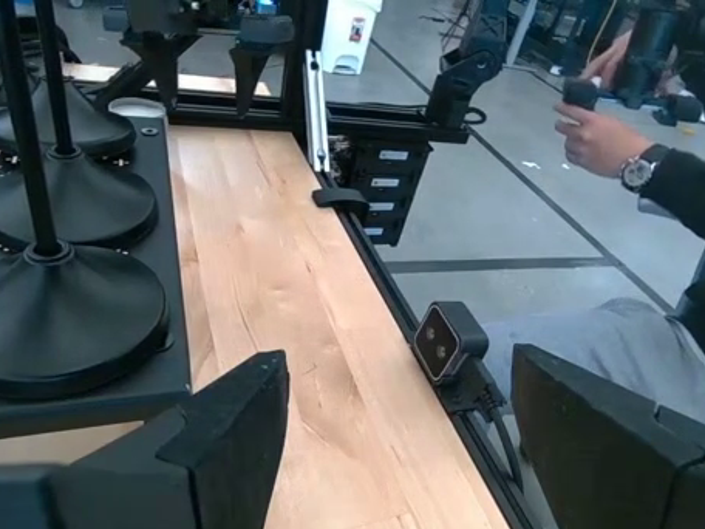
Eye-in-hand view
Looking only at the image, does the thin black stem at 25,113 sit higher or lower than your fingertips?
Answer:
higher
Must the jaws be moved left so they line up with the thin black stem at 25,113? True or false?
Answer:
true
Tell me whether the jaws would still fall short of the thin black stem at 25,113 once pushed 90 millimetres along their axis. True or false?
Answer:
false
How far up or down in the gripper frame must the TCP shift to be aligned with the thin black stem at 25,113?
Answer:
up 53 millimetres
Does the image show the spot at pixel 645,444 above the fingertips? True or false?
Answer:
false
